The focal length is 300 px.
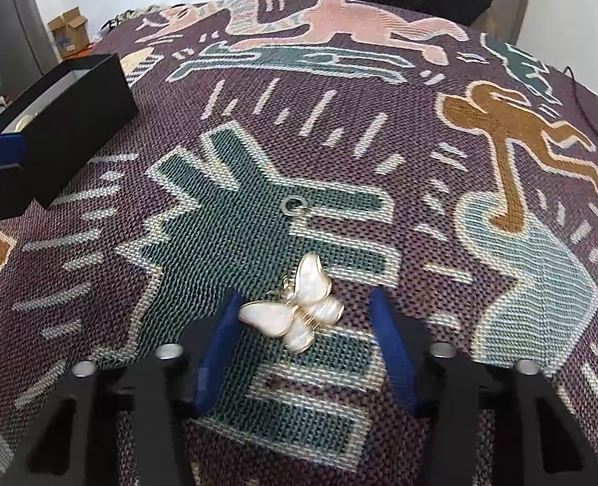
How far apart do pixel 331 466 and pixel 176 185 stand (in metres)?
0.165

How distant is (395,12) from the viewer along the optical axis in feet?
0.956

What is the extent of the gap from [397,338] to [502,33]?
1.821 metres

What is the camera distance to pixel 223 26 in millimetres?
321

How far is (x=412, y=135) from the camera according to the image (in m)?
0.184

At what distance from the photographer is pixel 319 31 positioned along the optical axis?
28.7cm

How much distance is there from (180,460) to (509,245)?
0.171 m

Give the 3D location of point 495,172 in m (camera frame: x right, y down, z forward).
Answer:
(0.129, -0.044, 0.164)

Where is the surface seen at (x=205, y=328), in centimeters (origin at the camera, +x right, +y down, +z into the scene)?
(-3.0, 2.8, 9.3)

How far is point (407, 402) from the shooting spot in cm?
6.8

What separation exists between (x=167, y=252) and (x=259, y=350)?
6.8 cm

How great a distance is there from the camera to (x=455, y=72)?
0.770 ft

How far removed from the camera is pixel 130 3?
129.6cm

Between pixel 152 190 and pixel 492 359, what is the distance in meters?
0.203

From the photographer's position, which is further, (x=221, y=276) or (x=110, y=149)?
(x=110, y=149)

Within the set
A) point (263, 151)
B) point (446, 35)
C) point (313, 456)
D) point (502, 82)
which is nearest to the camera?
point (313, 456)

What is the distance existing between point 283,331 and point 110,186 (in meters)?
0.150

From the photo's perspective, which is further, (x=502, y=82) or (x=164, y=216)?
(x=502, y=82)

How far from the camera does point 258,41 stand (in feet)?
0.912

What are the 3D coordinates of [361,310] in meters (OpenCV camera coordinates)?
(0.027, 0.029, 0.126)

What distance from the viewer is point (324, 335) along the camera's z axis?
0.121 m

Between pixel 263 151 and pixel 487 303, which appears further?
pixel 263 151

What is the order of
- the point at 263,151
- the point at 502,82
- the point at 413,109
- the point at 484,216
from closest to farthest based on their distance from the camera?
1. the point at 484,216
2. the point at 263,151
3. the point at 413,109
4. the point at 502,82
